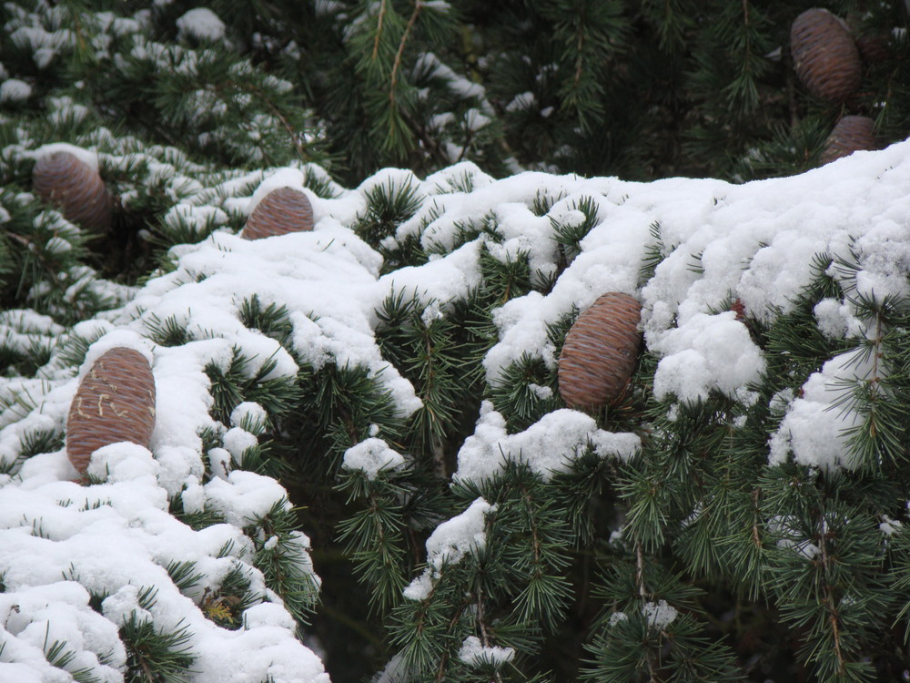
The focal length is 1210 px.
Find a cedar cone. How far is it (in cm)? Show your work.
Location: (111, 405)
Opposite edges: (75, 466), (141, 354)
Apparent span = sqrt((141 - 75)^2 + (466 - 354)^2) = 130 px
Actual span ≈ 8.4 cm
Distance from the camera = focal length * actual span / apparent span = 1210 * 8.4 / 130 = 78.2 cm
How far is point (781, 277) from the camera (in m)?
0.712
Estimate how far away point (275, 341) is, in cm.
85.4
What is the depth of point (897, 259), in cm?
66.6
